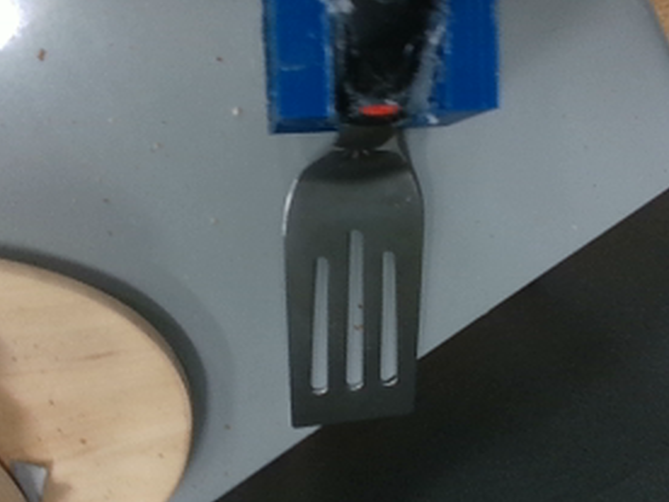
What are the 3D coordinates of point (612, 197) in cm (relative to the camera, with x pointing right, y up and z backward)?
(8.8, 1.7, -23.3)

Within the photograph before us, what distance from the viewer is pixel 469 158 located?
22.1 centimetres

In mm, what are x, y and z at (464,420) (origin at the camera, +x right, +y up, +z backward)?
(77, -100, -436)

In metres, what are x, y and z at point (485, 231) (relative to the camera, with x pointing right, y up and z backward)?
(0.048, 0.006, -0.231)

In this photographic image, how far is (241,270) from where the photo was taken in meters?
0.223

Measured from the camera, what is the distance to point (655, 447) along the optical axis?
34.9 centimetres

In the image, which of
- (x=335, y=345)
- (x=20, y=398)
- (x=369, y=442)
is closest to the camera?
(x=20, y=398)

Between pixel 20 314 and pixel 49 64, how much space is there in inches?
2.59

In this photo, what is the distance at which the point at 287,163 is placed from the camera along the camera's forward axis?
0.212 metres

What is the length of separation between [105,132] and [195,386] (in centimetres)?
8.3

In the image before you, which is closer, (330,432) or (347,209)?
(347,209)

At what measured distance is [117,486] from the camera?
22.7 cm

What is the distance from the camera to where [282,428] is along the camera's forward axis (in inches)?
9.73

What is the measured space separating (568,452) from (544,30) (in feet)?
0.792

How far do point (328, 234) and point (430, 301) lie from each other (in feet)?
0.142

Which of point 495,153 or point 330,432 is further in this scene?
point 330,432

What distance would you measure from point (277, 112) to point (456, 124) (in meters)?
0.075

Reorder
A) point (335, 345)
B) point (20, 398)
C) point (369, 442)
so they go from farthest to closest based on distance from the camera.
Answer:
point (369, 442), point (335, 345), point (20, 398)

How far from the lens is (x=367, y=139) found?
197 millimetres

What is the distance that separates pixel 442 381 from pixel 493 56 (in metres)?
0.339

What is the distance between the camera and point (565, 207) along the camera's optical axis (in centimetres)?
23.2

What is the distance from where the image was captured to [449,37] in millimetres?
161

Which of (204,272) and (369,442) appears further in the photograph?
(369,442)
